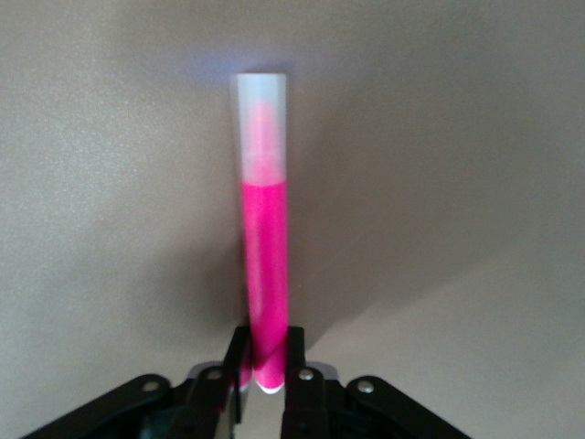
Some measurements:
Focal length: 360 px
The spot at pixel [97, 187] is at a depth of 124 millimetres.
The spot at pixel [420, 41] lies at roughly 121 millimetres from the camera.
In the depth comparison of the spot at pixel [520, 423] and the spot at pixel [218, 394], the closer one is the spot at pixel [218, 394].
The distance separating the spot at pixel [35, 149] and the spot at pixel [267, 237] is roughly 83 millimetres.
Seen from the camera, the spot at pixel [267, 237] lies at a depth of 130 millimetres.
